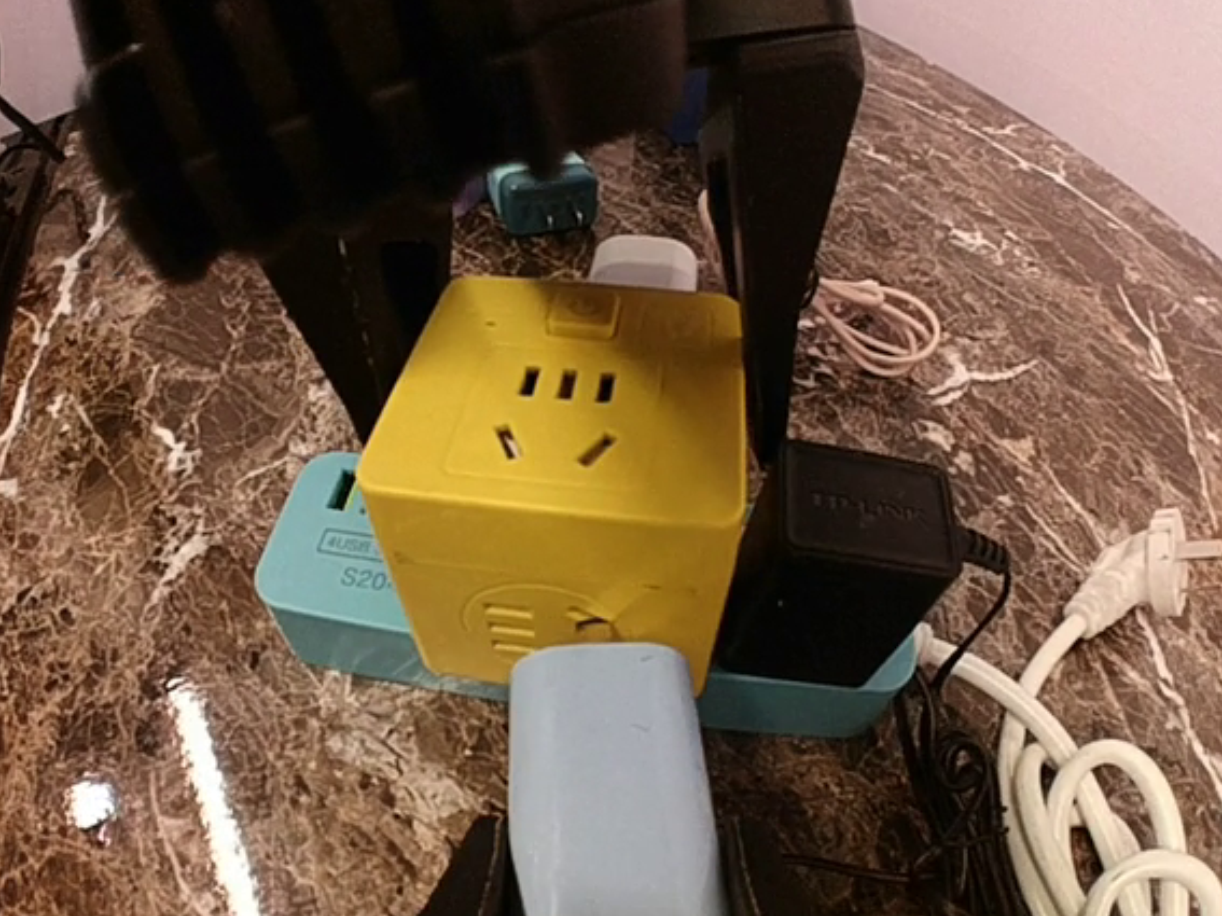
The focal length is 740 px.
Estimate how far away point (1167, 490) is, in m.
0.241
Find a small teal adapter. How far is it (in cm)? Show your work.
Pixel: (563, 203)
Edges: (494, 204), (599, 187)
Size in the image = √((599 - 494)² + (204 - 187)²) = 106 px
Physical size ≈ 4.5 cm
Depth = focal length × physical size / size in the image = 740 × 4.5 / 106 = 31.4 cm
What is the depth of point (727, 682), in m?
0.156
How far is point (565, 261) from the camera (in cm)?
30.0
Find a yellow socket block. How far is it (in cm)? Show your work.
Pixel: (554, 473)
Edges: (358, 473), (743, 492)
Size in the image = √((743 - 358)² + (492 - 473)²) = 385 px
Physical size ≈ 5.7 cm
Depth = focal length × physical size / size in the image = 740 × 5.7 / 385 = 11.0 cm
